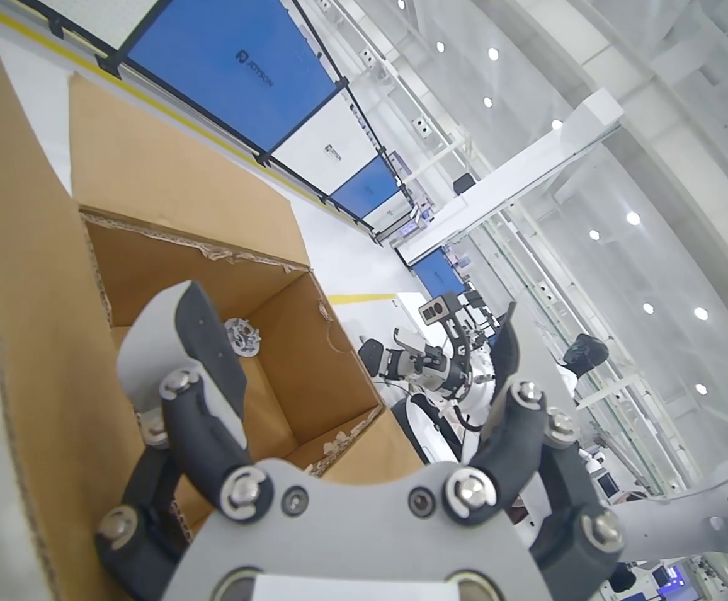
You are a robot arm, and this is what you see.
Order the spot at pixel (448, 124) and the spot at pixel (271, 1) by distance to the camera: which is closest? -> the spot at pixel (271, 1)
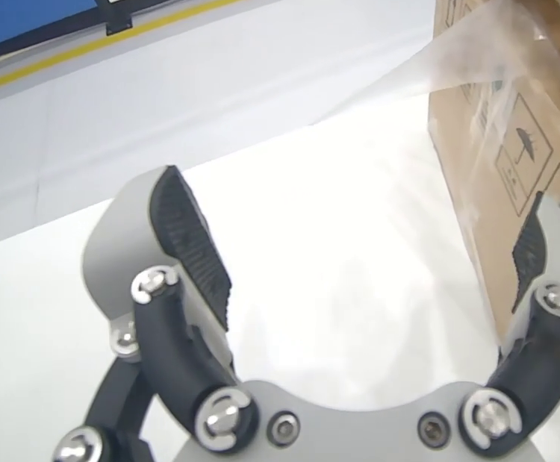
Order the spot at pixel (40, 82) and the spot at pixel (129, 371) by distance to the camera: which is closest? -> the spot at pixel (129, 371)
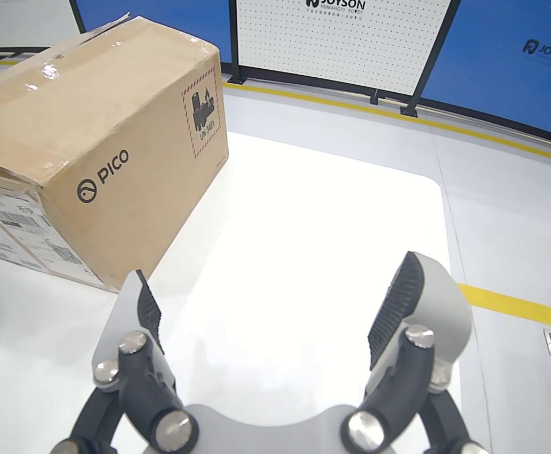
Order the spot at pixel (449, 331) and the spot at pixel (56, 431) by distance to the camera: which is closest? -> the spot at pixel (449, 331)
